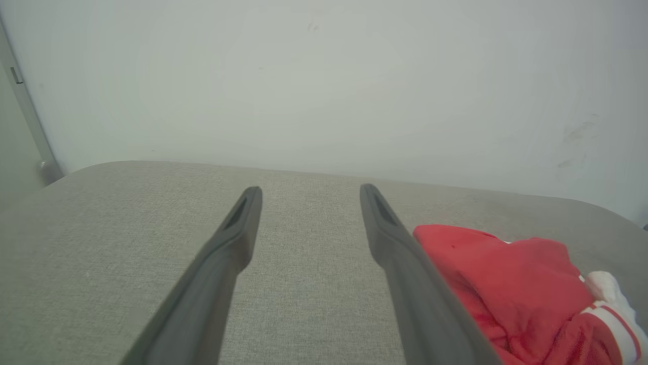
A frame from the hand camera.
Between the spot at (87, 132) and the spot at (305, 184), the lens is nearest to the spot at (305, 184).
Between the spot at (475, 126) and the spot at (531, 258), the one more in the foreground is the spot at (531, 258).
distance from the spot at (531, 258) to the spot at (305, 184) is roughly 308 millimetres
